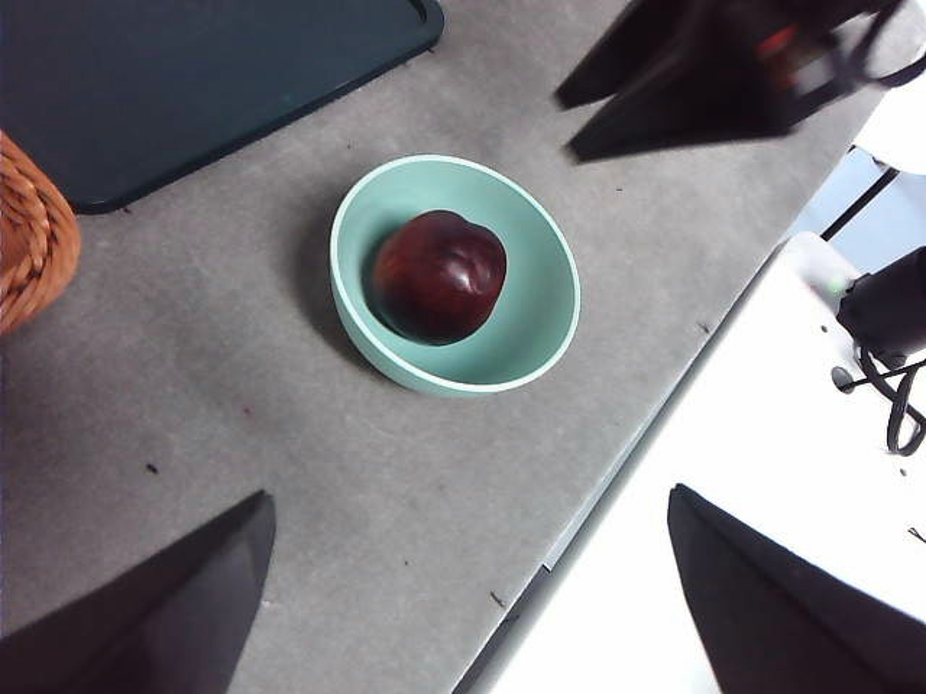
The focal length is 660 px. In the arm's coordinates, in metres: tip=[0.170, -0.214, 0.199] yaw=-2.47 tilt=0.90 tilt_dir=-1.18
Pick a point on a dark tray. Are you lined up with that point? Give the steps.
Dark tray: at (188, 74)
Going straight down, the gripper lands at: (333, 616)
Error right in the image: about -0.102 m
Error up in the image: about 0.253 m
Image right, in the arm's axes = (cos(yaw), sin(yaw)) = (cos(-2.47), sin(-2.47)) = (-0.783, -0.622)
Image up, in the arm's axes = (-sin(yaw), cos(yaw)) = (0.622, -0.783)
Move = error right * image right + error up * image up = -0.102 * (-0.783, -0.622) + 0.253 * (0.622, -0.783) = (0.237, -0.135) m
Target = tip + move = (0.170, -0.214) + (0.237, -0.135) = (0.407, -0.349) m
Length of the move = sqrt(0.237^2 + (-0.135)^2) = 0.273 m
Lined up (within 0.02 m)? 0.273 >= 0.02, so no
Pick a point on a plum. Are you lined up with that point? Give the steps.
Plum: at (442, 275)
Going straight down, the gripper lands at: (333, 616)
Error right in the image: about 0.025 m
Error up in the image: about 0.132 m
Image right, in the arm's axes = (cos(yaw), sin(yaw)) = (cos(-2.47), sin(-2.47)) = (-0.783, -0.622)
Image up, in the arm's axes = (-sin(yaw), cos(yaw)) = (0.622, -0.783)
Move = error right * image right + error up * image up = 0.025 * (-0.783, -0.622) + 0.132 * (0.622, -0.783) = (0.063, -0.119) m
Target = tip + move = (0.170, -0.214) + (0.063, -0.119) = (0.233, -0.333) m
Length of the move = sqrt(0.063^2 + (-0.119)^2) = 0.135 m
Lined up (within 0.02 m)? 0.135 >= 0.02, so no
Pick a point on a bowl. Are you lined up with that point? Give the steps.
Bowl: at (538, 297)
Going straight down, the gripper lands at: (333, 616)
Error right in the image: about 0.084 m
Error up in the image: about 0.149 m
Image right, in the arm's axes = (cos(yaw), sin(yaw)) = (cos(-2.47), sin(-2.47)) = (-0.783, -0.622)
Image up, in the arm's axes = (-sin(yaw), cos(yaw)) = (0.622, -0.783)
Move = error right * image right + error up * image up = 0.084 * (-0.783, -0.622) + 0.149 * (0.622, -0.783) = (0.027, -0.169) m
Target = tip + move = (0.170, -0.214) + (0.027, -0.169) = (0.197, -0.383) m
Length of the move = sqrt(0.027^2 + (-0.169)^2) = 0.171 m
Lined up (within 0.02 m)? 0.171 >= 0.02, so no
